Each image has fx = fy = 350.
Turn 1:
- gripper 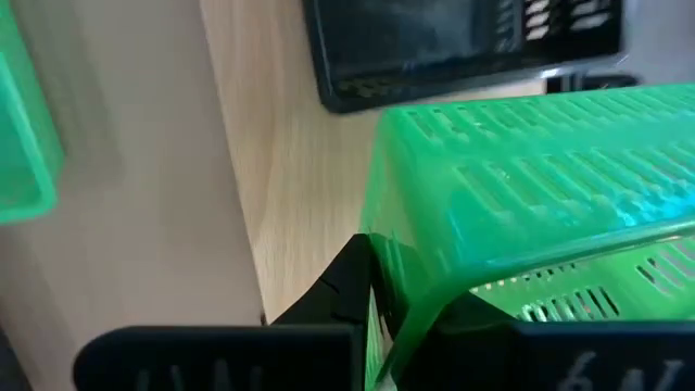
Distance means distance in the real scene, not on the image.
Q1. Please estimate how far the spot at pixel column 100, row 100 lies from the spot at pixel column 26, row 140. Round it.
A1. 5 centimeters

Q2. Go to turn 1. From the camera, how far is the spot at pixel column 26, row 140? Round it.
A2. 14 centimeters

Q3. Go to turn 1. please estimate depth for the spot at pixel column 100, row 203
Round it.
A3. 20 centimeters

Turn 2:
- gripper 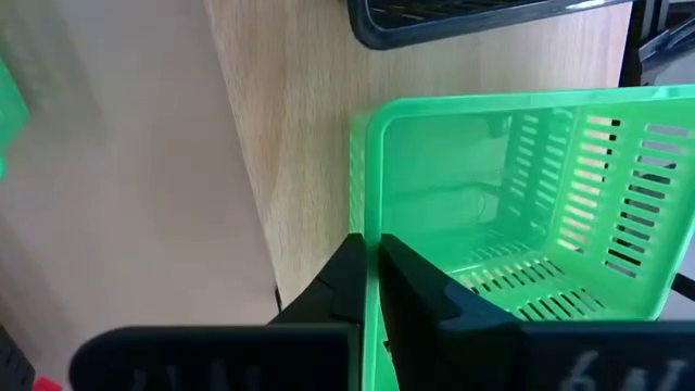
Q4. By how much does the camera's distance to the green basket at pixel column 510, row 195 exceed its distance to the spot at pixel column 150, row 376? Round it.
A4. 16 centimeters

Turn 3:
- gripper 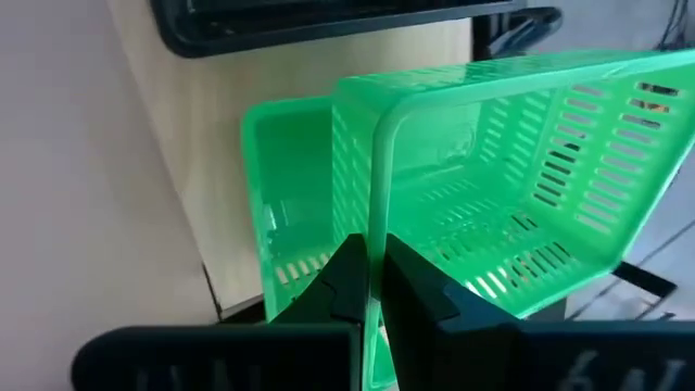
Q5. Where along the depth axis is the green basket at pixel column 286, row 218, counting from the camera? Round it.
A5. 20 centimeters

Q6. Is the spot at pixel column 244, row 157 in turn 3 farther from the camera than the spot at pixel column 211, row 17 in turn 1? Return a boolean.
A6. true

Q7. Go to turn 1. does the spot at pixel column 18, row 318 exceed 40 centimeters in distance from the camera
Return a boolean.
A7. false

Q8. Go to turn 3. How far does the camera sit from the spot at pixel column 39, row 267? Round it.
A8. 20 centimeters

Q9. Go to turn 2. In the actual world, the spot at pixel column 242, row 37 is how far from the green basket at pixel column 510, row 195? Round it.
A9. 16 centimeters

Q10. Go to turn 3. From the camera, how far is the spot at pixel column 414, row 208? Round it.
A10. 21 centimeters

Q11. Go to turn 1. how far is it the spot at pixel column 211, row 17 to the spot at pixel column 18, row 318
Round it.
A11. 20 centimeters

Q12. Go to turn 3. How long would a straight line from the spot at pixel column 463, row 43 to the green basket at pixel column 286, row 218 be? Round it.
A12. 16 centimeters

